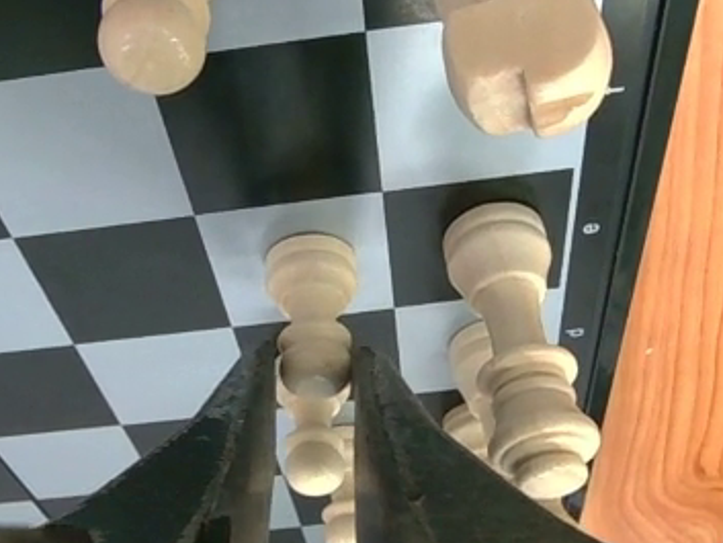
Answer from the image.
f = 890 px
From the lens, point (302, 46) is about 124 millimeters away.
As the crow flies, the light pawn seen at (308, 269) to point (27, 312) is 56 millimeters.
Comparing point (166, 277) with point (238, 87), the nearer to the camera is point (238, 87).
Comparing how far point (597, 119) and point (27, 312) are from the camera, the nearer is point (597, 119).
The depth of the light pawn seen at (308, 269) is 149 millimeters.
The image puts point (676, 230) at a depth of 187 millimeters.
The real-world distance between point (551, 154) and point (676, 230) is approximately 57 millimeters.
